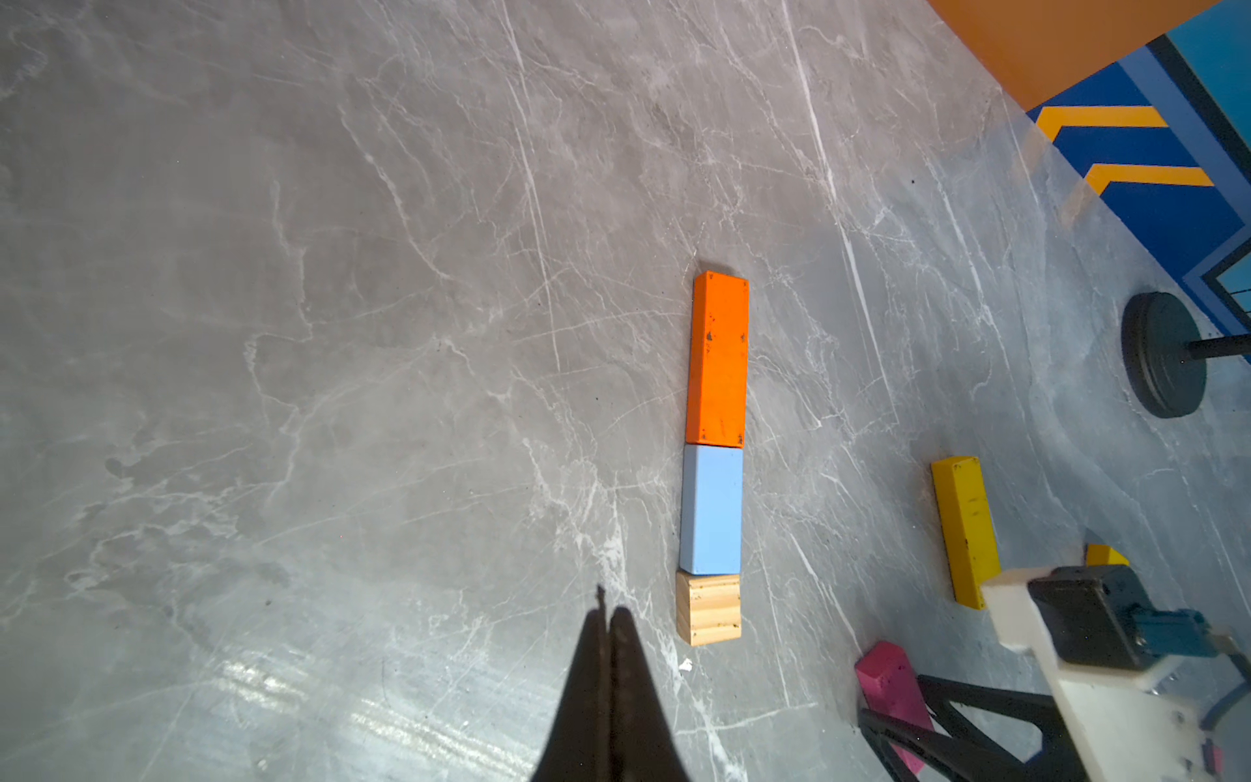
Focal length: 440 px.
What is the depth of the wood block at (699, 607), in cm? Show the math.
Actual size ≈ 3.3 cm
Edges: (677, 608), (740, 606)
Apparent size = √((740 − 677)² + (608 − 606)²) = 63 px
Depth = focal length × actual size / apparent size = 440 × 3.3 / 63 = 23.0 cm
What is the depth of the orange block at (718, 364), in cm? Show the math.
Actual size ≈ 8.8 cm
Edges: (714, 445), (724, 274)
Apparent size = √((724 − 714)² + (445 − 274)²) = 171 px
Depth = focal length × actual size / apparent size = 440 × 8.8 / 171 = 22.6 cm
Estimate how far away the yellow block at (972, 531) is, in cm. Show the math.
Actual size ≈ 3.2 cm
Edges: (944, 537), (992, 528)
Apparent size = √((992 − 944)² + (537 − 528)²) = 49 px
Depth = focal length × actual size / apparent size = 440 × 3.2 / 49 = 28.7 cm
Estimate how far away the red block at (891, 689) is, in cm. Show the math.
Actual size ≈ 3.2 cm
Edges: (866, 699), (916, 681)
Apparent size = √((916 − 866)² + (699 − 681)²) = 53 px
Depth = focal length × actual size / apparent size = 440 × 3.2 / 53 = 26.6 cm
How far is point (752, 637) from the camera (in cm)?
24.2
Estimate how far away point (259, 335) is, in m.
0.177
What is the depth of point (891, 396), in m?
0.299
